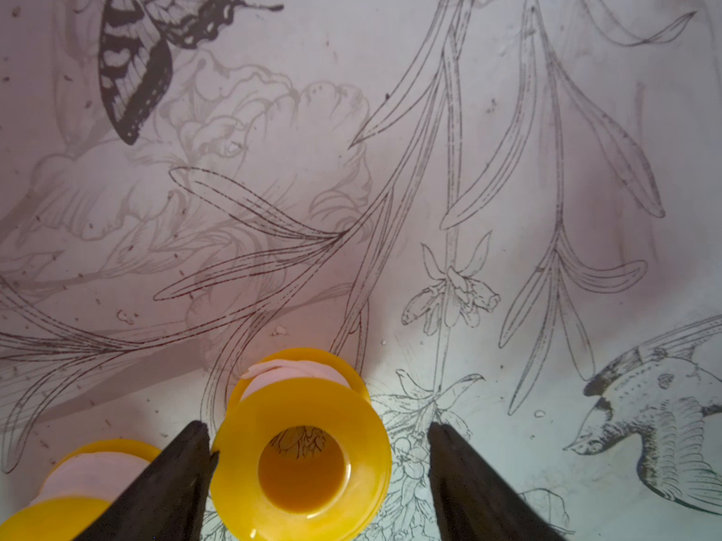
1. How far should the hand move laterally to line up with the yellow spool at x=286, y=501 in mm? A rough figure will do. Answer in JSON. Positive means left.
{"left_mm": 12}
2. From the camera, how far is the yellow spool at x=286, y=501 in mm? A rough figure will do. Answer in JSON.
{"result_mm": 95}
3. To aim straight at the yellow spool at x=286, y=501, how far up or down in the gripper's own frame should the gripper travel in mm? A rough figure will do. Answer in JSON. Use signs: + is down.
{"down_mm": 16}
